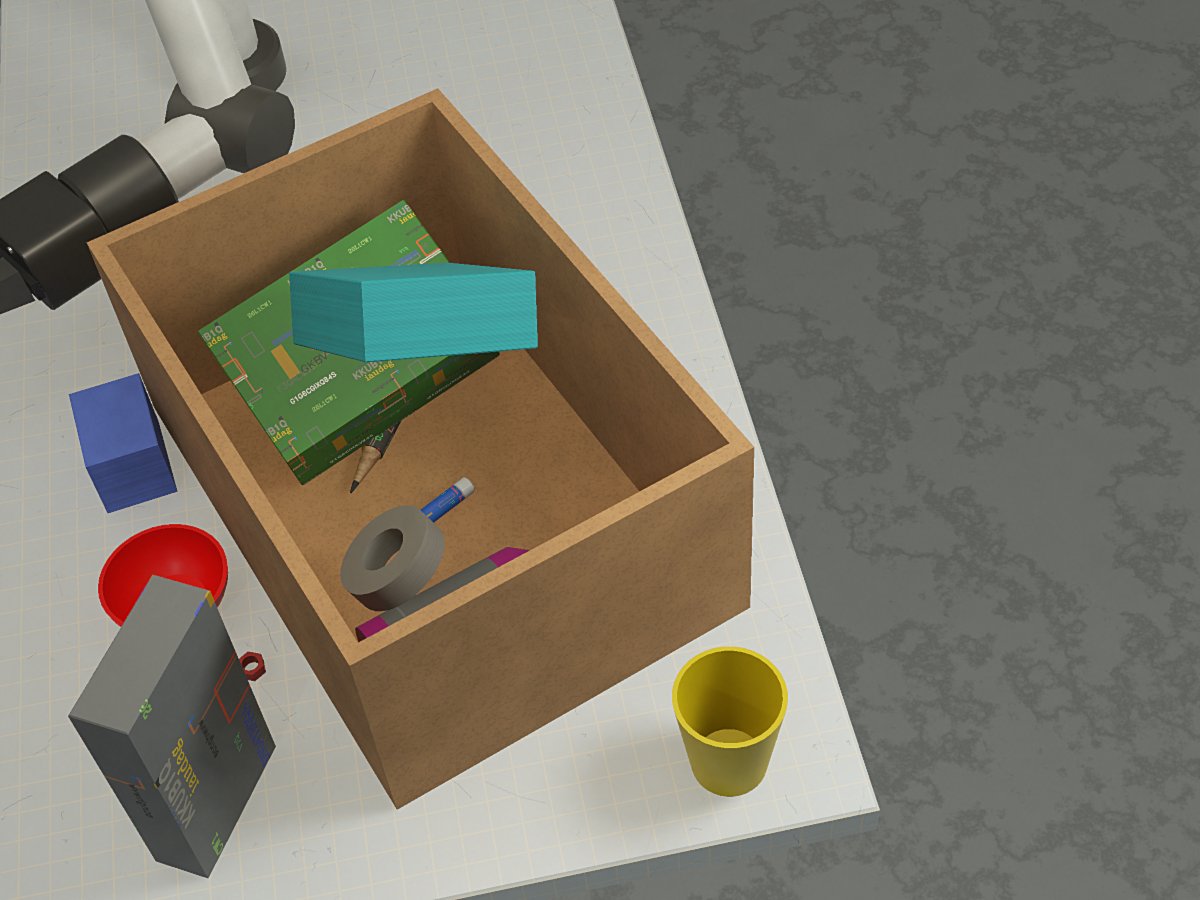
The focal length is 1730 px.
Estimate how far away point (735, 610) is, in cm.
111.4
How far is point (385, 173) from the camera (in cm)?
120.9
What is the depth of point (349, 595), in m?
1.14
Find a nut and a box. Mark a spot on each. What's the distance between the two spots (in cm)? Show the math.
Nut: pixel (253, 659), depth ≈ 111.5 cm
Box: pixel (122, 443), depth ≈ 116.6 cm
Gap across the image ≈ 17.1 cm
Depth gap = 116.6 - 111.5 = 5.1 cm
Distance = sqrt(gap across the image^2 + depth gap^2) = sqrt(17.1^2 + 5.1^2) = 17.8 cm
